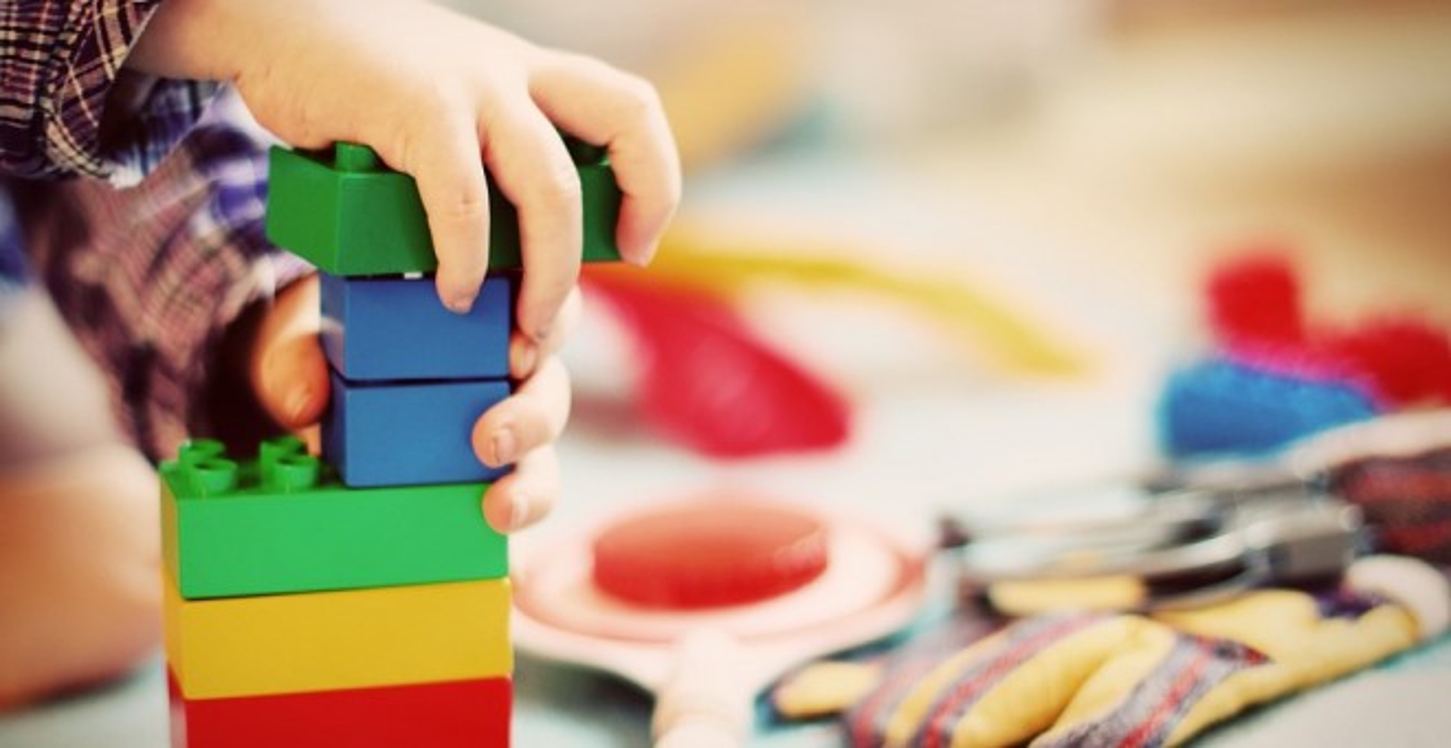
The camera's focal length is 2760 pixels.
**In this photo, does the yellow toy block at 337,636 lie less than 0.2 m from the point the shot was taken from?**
No

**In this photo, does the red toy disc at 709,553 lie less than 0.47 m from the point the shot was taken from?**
No

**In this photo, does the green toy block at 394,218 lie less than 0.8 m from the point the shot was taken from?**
Yes

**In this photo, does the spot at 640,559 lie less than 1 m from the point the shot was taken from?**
Yes

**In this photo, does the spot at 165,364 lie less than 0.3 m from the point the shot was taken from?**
No

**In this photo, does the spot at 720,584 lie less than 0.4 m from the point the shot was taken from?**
No

